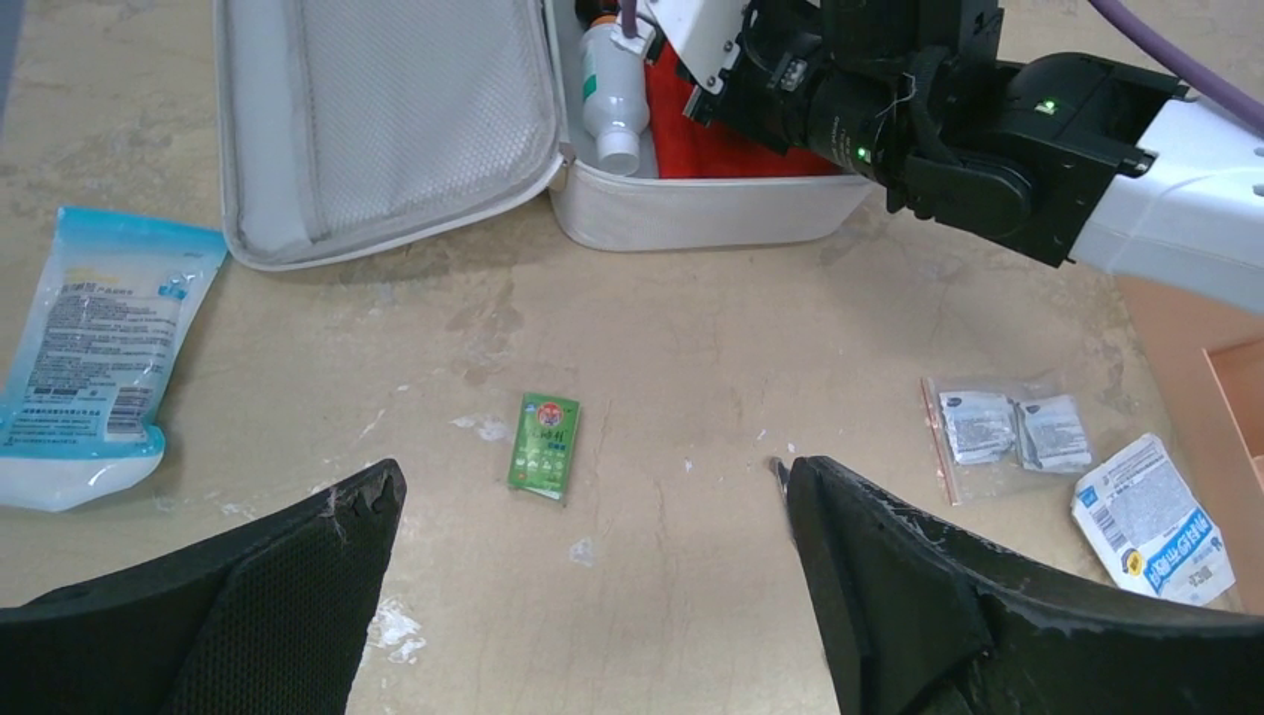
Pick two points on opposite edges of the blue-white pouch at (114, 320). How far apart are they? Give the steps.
True span ≈ 17.4 cm
Endpoints: (54, 511), (147, 217)
Span in the image = √((147 - 54)² + (511 - 217)²) = 308 px
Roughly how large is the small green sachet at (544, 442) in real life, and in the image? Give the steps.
True span ≈ 5.8 cm
Endpoints: (535, 493), (552, 397)
Span in the image = √((552 - 535)² + (493 - 397)²) = 97 px
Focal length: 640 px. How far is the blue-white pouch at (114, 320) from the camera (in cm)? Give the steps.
Distance = focal length × true span / span in the image = 640 × 17.4 / 308 = 36.2 cm
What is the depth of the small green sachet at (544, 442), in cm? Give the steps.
Distance = focal length × true span / span in the image = 640 × 5.8 / 97 = 38.3 cm
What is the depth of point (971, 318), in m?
0.48
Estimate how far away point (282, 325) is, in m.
0.39
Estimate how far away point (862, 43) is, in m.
0.28
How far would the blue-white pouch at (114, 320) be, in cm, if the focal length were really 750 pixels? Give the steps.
Distance = focal length × true span / span in the image = 750 × 17.4 / 308 = 42.4 cm
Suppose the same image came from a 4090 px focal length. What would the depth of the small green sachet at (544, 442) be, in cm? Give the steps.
Distance = focal length × true span / span in the image = 4090 × 5.8 / 97 = 244.6 cm
